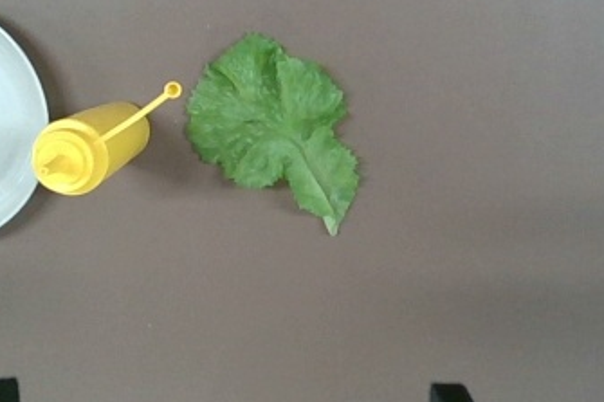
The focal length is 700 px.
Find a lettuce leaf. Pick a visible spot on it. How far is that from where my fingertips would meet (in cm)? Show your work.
Where the fingertips would meet: pixel (231, 399), depth ≈ 16.4 cm
Lettuce leaf: pixel (265, 107), depth ≈ 54.8 cm
Ahead = object depth − fingertip depth = 54.8 − 16.4 = 38.4 cm
Right of the fingertips ≈ 0.2 cm
Down from the fingertips ≈ -9.0 cm
Total distance = √(ahead² + right² + down²) = √(38.4² + 0.2² + (-9.0)²) = 39.4 cm
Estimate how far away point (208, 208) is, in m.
0.574
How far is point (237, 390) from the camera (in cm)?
60.0
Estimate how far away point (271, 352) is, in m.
0.593
